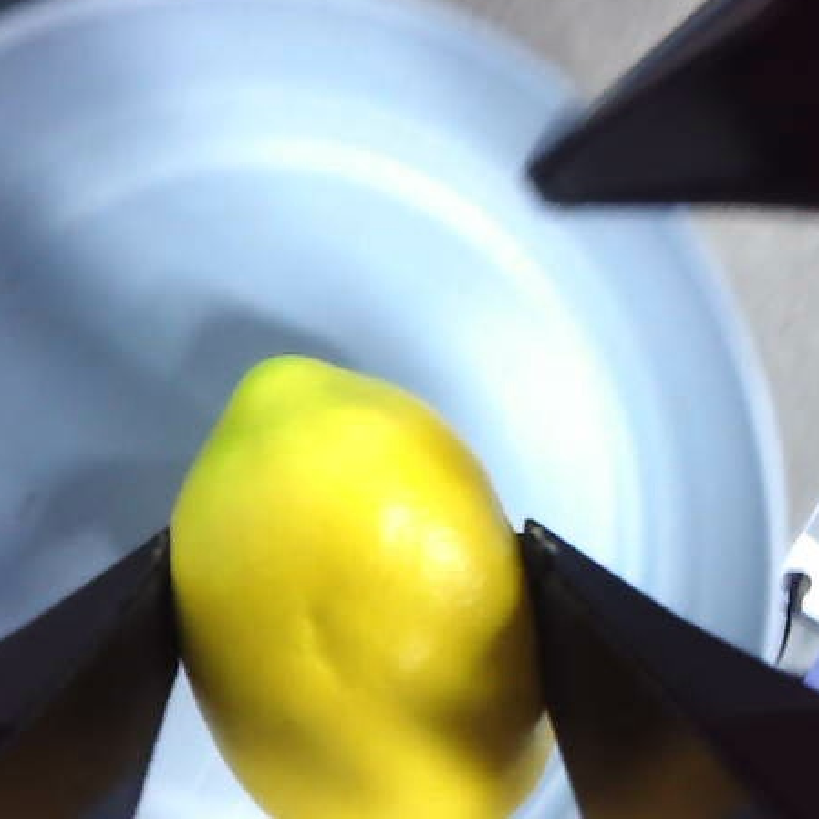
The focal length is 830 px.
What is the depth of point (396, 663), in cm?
10.5
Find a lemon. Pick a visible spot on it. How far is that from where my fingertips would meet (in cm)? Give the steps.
Where the fingertips would meet: at (354, 549), depth: about 13.3 cm
Lemon: at (352, 599), depth: about 10.6 cm
Ahead = object depth - fingertip depth = 10.6 - 13.3 = -2.7 cm
Right of the fingertips: about 0.0 cm
Down from the fingertips: about 0.1 cm
Distance = sqrt(ahead^2 + right^2 + down^2) = sqrt((-2.7)^2 + 0.0^2 + 0.1^2) = 2.7 cm
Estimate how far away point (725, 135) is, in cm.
12.5
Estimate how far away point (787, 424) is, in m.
0.313
